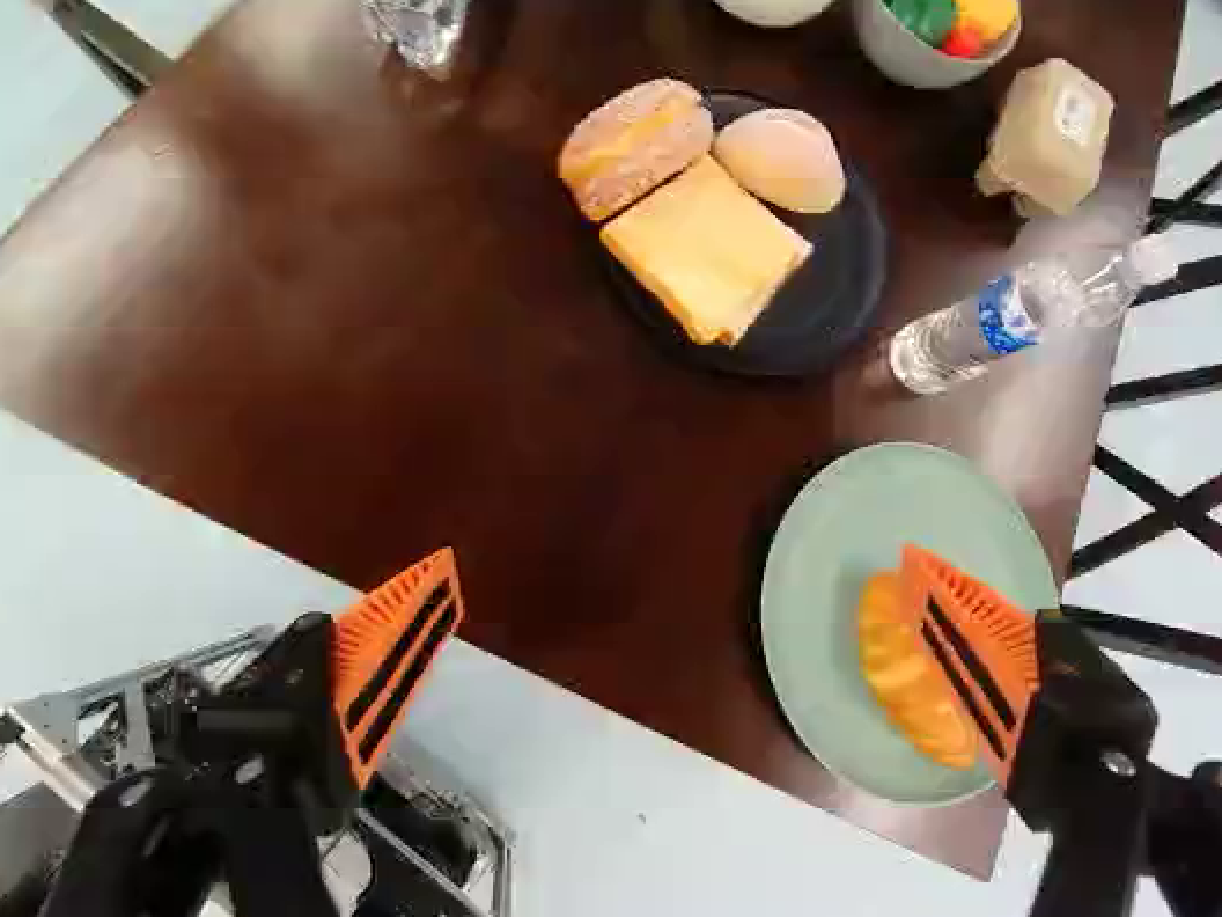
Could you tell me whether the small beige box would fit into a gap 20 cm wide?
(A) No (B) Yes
B
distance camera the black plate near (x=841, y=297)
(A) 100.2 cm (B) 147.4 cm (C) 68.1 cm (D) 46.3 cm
D
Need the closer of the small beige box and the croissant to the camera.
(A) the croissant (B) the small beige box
A
